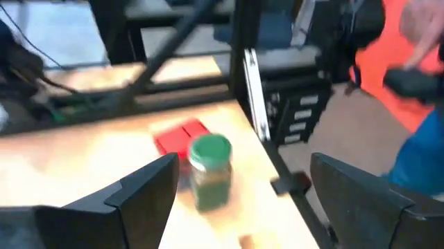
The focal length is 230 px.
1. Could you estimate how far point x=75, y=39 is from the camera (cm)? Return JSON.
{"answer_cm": 215.2}
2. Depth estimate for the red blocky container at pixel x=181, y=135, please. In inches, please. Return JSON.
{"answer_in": 10.8}
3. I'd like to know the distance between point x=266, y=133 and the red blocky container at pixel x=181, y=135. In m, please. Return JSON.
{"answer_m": 0.169}
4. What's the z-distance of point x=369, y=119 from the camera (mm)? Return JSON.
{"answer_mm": 1535}
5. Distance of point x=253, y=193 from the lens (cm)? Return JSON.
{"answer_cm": 31.4}
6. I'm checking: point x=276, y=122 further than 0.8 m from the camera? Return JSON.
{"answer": false}
